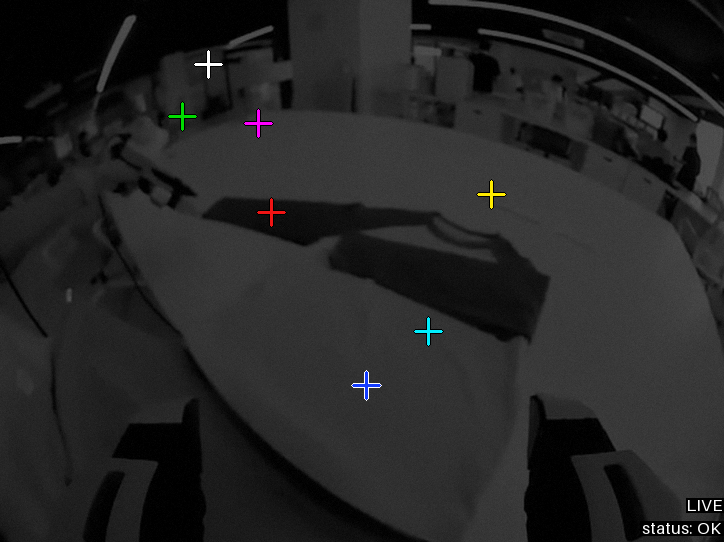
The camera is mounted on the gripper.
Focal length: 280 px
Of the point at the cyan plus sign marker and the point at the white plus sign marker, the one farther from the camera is the point at the white plus sign marker.
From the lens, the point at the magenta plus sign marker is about 129.5 cm away.
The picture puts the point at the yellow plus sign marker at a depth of 58.1 cm.
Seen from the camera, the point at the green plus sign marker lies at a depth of 434.1 cm.
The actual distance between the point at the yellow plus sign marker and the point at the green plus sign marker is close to 628.8 cm.
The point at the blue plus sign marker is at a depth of 26.3 cm.
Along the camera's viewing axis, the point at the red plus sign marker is 52.4 cm out.
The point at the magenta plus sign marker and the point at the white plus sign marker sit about 547.1 cm from each other.
